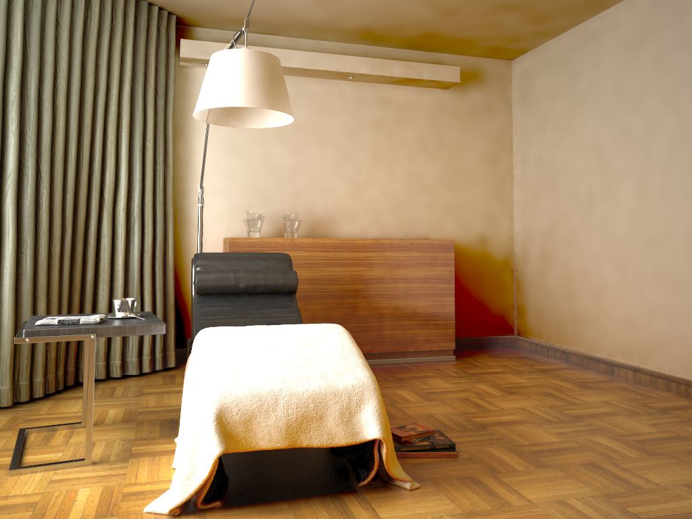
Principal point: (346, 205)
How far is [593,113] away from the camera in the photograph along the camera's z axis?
13.8 feet

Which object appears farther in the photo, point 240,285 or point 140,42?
point 140,42

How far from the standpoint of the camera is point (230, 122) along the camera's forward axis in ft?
9.46

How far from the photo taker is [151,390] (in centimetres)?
346

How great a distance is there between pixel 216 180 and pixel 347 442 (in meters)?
2.84

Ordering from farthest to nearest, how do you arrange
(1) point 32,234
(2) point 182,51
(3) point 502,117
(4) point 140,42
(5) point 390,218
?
(3) point 502,117 > (5) point 390,218 > (2) point 182,51 > (4) point 140,42 > (1) point 32,234

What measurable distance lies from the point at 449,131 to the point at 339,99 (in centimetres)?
98

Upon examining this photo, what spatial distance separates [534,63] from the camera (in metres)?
4.91

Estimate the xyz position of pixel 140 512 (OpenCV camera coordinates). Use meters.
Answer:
(-0.64, 0.96, 1.87)

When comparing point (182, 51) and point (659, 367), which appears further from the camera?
point (182, 51)

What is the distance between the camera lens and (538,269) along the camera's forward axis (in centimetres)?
479

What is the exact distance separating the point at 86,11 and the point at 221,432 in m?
2.83

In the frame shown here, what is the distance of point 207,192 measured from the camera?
14.5 feet

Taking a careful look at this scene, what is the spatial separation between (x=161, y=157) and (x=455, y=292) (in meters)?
2.56

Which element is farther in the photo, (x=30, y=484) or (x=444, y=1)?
(x=444, y=1)

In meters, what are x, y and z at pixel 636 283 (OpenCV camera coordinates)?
(1.84, 0.49, 3.78)

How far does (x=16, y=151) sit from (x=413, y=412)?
8.08ft

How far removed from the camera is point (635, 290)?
3.79m

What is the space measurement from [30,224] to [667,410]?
3.49 m

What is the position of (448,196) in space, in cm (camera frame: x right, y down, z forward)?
(85, -7, 497)

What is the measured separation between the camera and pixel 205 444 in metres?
1.87

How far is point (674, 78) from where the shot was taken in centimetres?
354

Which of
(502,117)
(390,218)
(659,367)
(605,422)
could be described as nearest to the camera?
(605,422)
